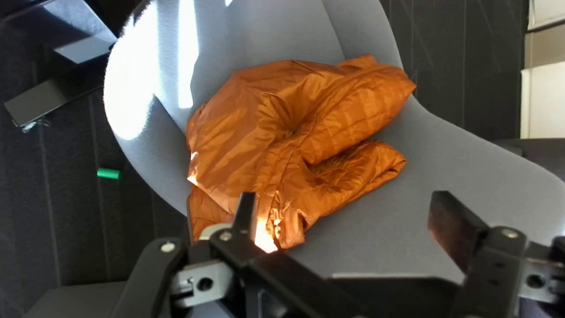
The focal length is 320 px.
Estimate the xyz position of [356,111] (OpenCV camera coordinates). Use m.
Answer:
(0.140, -0.095, 0.629)

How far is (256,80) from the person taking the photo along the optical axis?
68.0 centimetres

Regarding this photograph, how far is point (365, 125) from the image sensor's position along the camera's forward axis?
0.64m

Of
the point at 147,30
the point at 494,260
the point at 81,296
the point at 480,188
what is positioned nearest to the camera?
the point at 494,260

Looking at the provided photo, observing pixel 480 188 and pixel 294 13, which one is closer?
pixel 480 188

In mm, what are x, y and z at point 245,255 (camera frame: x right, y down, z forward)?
(-12, 29, 101)

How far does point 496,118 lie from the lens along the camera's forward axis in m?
1.79

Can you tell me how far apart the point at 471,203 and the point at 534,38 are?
1.74 m

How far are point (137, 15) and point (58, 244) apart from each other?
821mm

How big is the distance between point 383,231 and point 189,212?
0.40m

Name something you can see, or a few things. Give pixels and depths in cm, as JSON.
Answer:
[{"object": "cloth", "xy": [260, 137], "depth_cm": 61.9}]

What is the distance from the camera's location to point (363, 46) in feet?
2.85

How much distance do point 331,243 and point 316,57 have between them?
47.5cm

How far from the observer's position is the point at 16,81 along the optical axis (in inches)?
39.47

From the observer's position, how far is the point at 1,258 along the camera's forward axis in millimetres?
1033

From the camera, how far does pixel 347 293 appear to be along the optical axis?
81 mm

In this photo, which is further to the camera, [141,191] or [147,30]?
[141,191]

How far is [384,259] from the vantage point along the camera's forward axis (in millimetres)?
566
